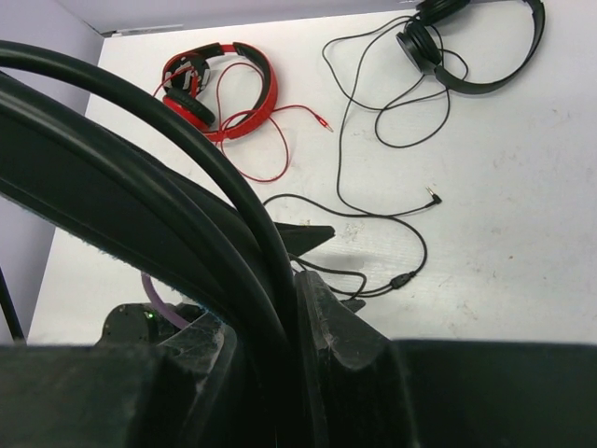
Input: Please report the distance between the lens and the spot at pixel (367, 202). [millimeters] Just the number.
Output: 581
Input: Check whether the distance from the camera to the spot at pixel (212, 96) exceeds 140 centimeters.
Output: no
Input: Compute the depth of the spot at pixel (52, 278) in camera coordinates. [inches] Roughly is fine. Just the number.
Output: 30
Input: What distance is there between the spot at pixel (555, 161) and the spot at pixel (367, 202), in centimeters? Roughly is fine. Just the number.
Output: 24
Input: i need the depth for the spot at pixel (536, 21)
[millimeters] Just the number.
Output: 537
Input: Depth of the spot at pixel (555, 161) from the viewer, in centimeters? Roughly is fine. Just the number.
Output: 51
